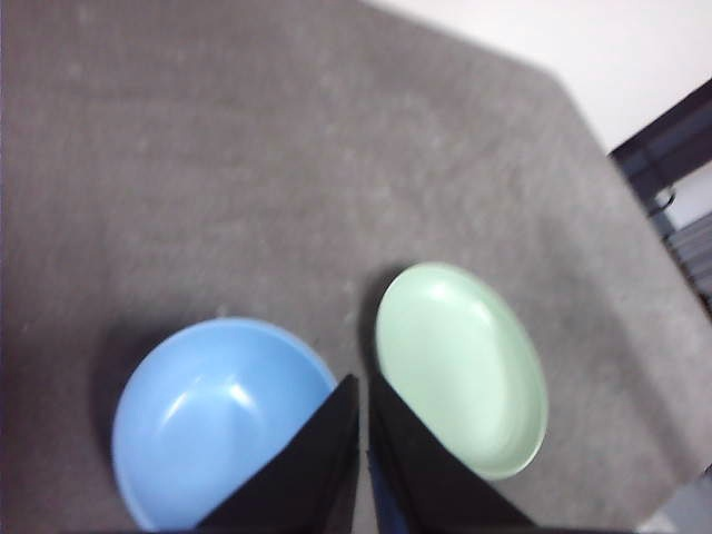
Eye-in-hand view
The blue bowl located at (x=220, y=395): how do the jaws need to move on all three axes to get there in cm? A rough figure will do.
10 cm to the left, then 13 cm down, then 18 cm forward
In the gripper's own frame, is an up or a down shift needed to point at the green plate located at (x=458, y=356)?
down
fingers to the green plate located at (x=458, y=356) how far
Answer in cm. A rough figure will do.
38 cm
